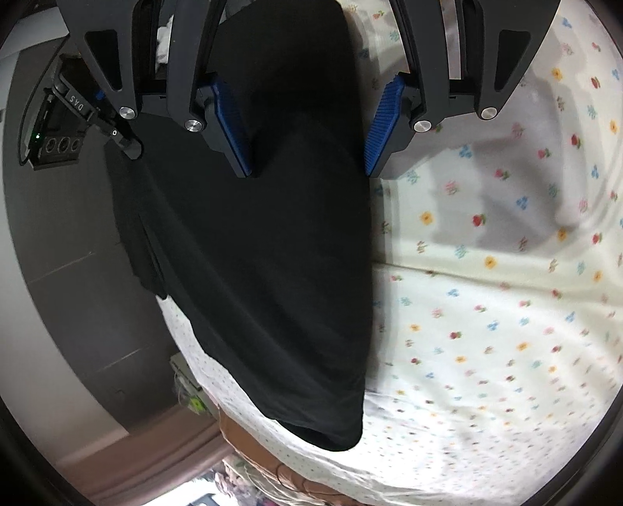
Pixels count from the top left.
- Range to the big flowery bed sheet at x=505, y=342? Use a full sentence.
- The distance from the camera to the big flowery bed sheet at x=505, y=342 is 11.3 cm.
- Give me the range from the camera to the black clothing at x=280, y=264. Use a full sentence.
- Along the camera's viewing axis, the black clothing at x=280, y=264 is 14.1 cm out.
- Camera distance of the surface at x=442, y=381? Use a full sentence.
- The estimated depth of the surface at x=442, y=381 from the camera is 15.4 cm.
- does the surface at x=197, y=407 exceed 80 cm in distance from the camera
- yep
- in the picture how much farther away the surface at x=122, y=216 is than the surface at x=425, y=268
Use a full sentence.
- Along the viewing axis, the surface at x=122, y=216 lies beyond the surface at x=425, y=268 by 30.7 cm.
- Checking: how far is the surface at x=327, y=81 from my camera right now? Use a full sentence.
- The distance between the lens and the surface at x=327, y=81 is 10.7 cm.
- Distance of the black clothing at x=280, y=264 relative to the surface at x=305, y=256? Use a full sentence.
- Between the surface at x=305, y=256 and the black clothing at x=280, y=264, the distance is 1.9 cm.
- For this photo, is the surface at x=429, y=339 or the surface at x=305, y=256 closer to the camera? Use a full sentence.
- Looking at the surface at x=429, y=339 and the surface at x=305, y=256, the camera sits closer to the surface at x=305, y=256.
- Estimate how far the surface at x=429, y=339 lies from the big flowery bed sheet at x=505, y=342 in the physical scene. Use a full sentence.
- The distance of the big flowery bed sheet at x=505, y=342 from the surface at x=429, y=339 is about 6.1 cm.
